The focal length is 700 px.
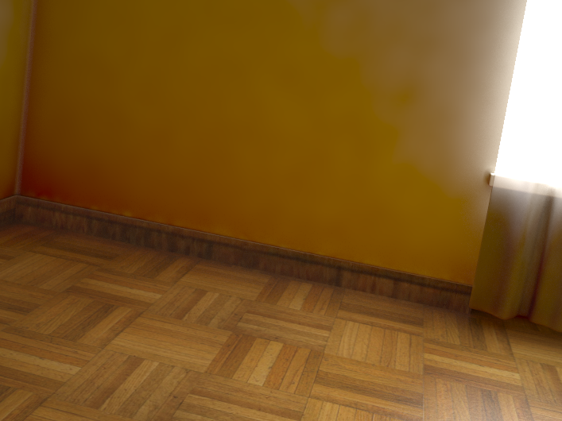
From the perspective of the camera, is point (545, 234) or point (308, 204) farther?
point (308, 204)

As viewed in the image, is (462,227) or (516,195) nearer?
(516,195)

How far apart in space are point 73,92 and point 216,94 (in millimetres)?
543

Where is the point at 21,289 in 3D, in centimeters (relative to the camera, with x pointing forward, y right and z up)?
(204, -75, -23)

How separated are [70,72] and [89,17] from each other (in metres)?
0.21

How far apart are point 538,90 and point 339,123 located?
24.9 inches

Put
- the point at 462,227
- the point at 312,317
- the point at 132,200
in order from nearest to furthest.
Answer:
1. the point at 312,317
2. the point at 462,227
3. the point at 132,200

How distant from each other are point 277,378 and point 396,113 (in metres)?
0.99

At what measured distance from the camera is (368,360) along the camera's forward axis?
6.32ft

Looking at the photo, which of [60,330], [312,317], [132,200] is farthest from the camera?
[132,200]

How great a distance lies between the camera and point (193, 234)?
2.53m

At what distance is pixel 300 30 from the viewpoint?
2.31m

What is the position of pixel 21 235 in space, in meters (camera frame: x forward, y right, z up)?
(2.49, -0.92, -0.09)

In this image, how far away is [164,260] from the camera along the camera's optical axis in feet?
8.08

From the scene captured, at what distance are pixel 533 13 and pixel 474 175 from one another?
0.54 meters

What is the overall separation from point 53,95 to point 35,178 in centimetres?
32

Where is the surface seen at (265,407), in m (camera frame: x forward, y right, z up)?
(1.61, -0.03, -0.43)

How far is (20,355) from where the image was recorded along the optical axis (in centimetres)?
167

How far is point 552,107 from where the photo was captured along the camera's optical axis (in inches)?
82.6

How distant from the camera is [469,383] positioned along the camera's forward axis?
1885 mm

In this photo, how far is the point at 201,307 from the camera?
2.11 meters

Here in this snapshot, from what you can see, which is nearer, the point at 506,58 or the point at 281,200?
the point at 506,58

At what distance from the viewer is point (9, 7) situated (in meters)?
2.34
